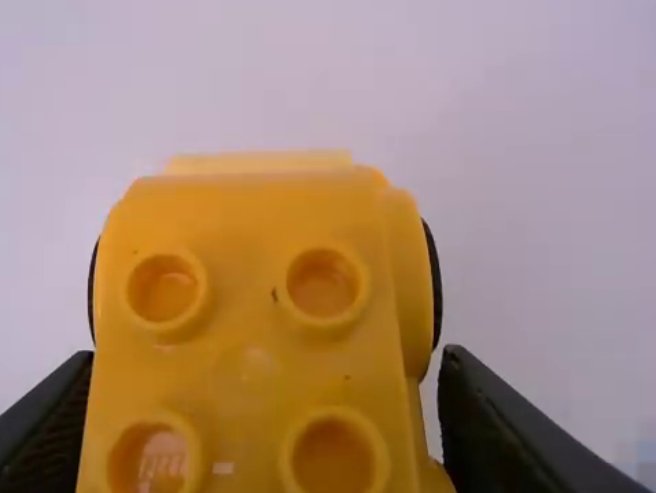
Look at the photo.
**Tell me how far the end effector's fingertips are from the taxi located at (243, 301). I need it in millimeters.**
31 millimeters away.

